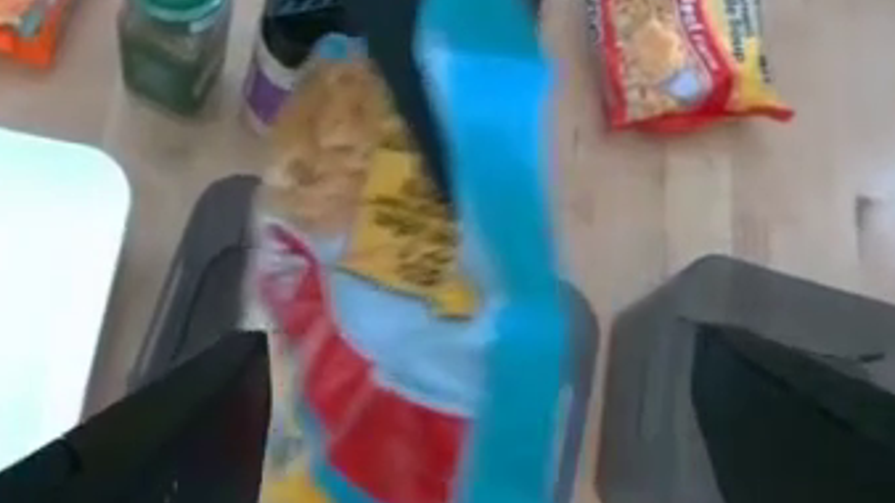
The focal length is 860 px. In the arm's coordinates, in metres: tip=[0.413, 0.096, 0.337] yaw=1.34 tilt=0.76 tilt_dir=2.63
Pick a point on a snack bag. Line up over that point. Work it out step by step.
Snack bag: at (430, 260)
Spot straight below the gripper: (475, 353)
Offset right in the picture ≈ -0.003 m
Offset up in the picture ≈ 0.016 m
Picture right, in the arm's axes = (cos(yaw), sin(yaw)) = (cos(1.34), sin(1.34)) = (0.229, 0.973)
Picture up, in the arm's axes = (-sin(yaw), cos(yaw)) = (-0.973, 0.229)
Move = offset right × picture right + offset up × picture up = -0.003 × (0.229, 0.973) + 0.016 × (-0.973, 0.229) = (-0.016, 0.001) m
Goal = tip + move = (0.413, 0.096) + (-0.016, 0.001) = (0.397, 0.097) m
Distance to move = √((-0.016)² + 0.001²) = 0.016 m
Already lined up (within 0.02 m)? 0.016 < 0.02, so yes
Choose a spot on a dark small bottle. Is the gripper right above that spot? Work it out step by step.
Dark small bottle: at (297, 19)
Spot straight below the gripper: (475, 353)
Offset right in the picture ≈ 0.001 m
Offset up in the picture ≈ 0.191 m
Picture right, in the arm's axes = (cos(yaw), sin(yaw)) = (cos(1.34), sin(1.34)) = (0.229, 0.973)
Picture up, in the arm's axes = (-sin(yaw), cos(yaw)) = (-0.973, 0.229)
Move = offset right × picture right + offset up × picture up = 0.001 × (0.229, 0.973) + 0.191 × (-0.973, 0.229) = (-0.186, 0.045) m
Goal = tip + move = (0.413, 0.096) + (-0.186, 0.045) = (0.227, 0.141) m
Distance to move = √((-0.186)² + 0.045²) = 0.191 m
Lined up (within 0.02 m)? 0.191 ≥ 0.02, so no
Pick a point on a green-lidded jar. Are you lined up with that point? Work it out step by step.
Green-lidded jar: at (173, 19)
Spot straight below the gripper: (475, 353)
Offset right in the picture ≈ -0.052 m
Offset up in the picture ≈ 0.186 m
Picture right, in the arm's axes = (cos(yaw), sin(yaw)) = (cos(1.34), sin(1.34)) = (0.229, 0.973)
Picture up, in the arm's axes = (-sin(yaw), cos(yaw)) = (-0.973, 0.229)
Move = offset right × picture right + offset up × picture up = -0.052 × (0.229, 0.973) + 0.186 × (-0.973, 0.229) = (-0.193, -0.008) m
Goal = tip + move = (0.413, 0.096) + (-0.193, -0.008) = (0.220, 0.088) m
Distance to move = √((-0.193)² + (-0.008)²) = 0.193 m
Lined up (within 0.02 m)? 0.193 ≥ 0.02, so no
